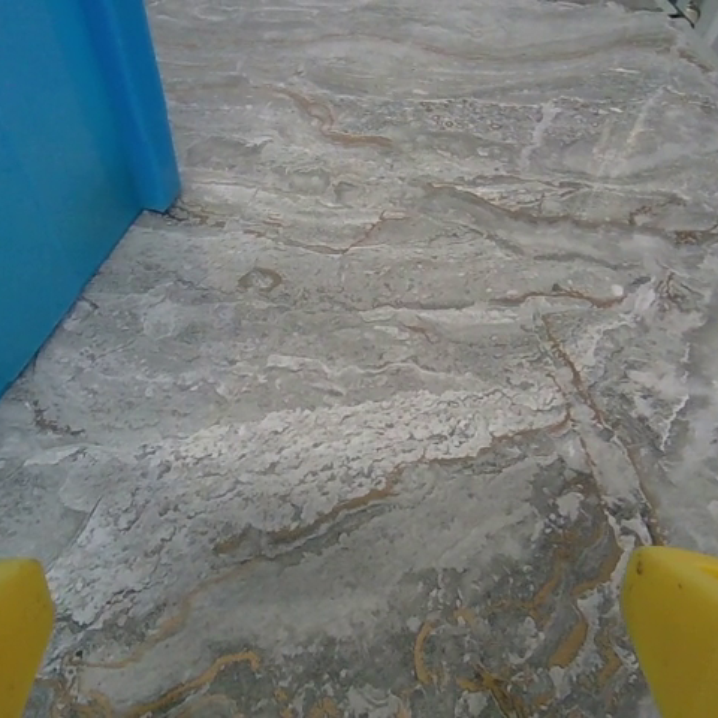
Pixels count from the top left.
How far in the gripper's pointing direction does the blue plastic divided bin at (9, 138) lie beyond the fingertips?
(A) 83 millimeters
(B) 134 millimeters
(C) 51 millimeters
A
Is the blue plastic divided bin at (9, 138) right of the gripper or left of it?
(A) right
(B) left
B
Find how much the blue plastic divided bin at (9, 138) is above or below the end effector axis, per the wrist camera.
(A) 60 millimeters up
(B) 60 millimeters down
A
